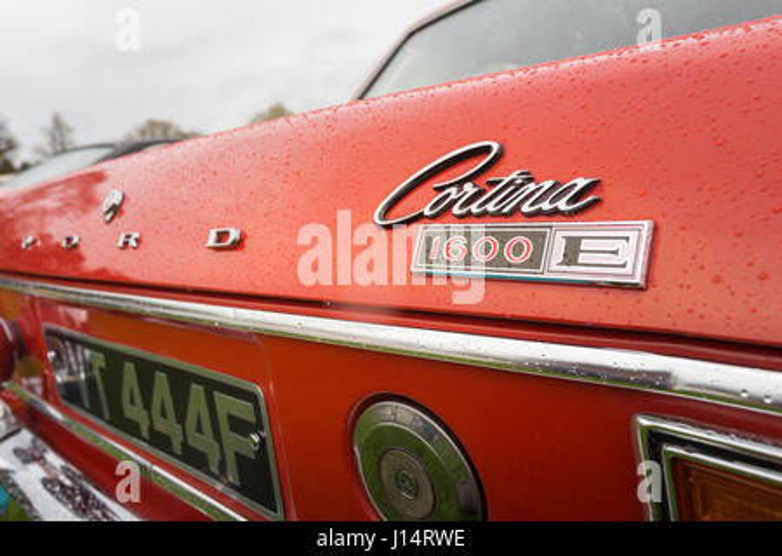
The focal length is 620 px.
Q: Is it the case that the license plate near (172, 412) is closer to the camera than the spot at (473, 141)? (Y/N)
A: N
Q: Give me the depth of the chrome badge surround near (537, 252). No need to be exact. Reply in plain English.
A: Looking through the camera, the chrome badge surround near (537, 252) is about 0.41 metres away.
Q: distance from the license plate near (172, 412) to the chrome badge surround near (537, 252)? No need to be exact. Reply in plain English.
A: Between the license plate near (172, 412) and the chrome badge surround near (537, 252), the distance is 0.44 metres.
